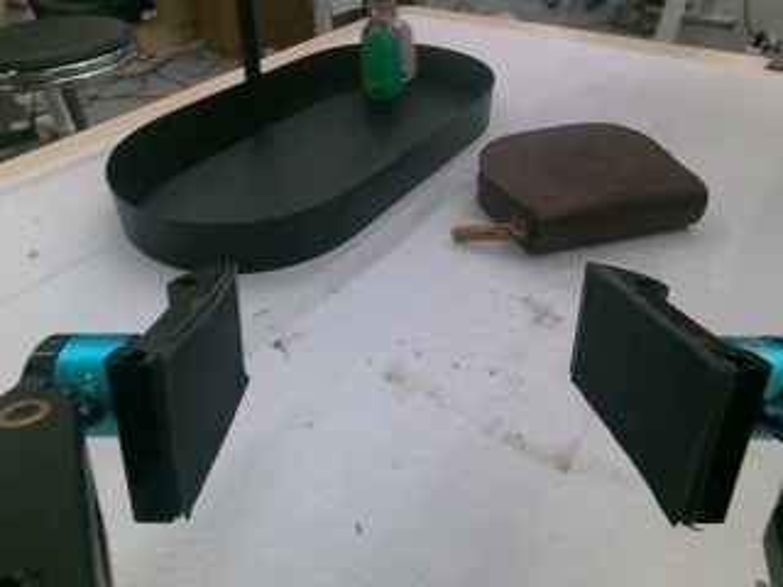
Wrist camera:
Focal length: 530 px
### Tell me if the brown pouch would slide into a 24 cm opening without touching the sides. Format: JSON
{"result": true}

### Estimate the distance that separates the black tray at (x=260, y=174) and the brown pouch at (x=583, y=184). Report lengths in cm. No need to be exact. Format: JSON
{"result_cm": 19}

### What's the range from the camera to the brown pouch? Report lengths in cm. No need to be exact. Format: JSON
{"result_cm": 27}

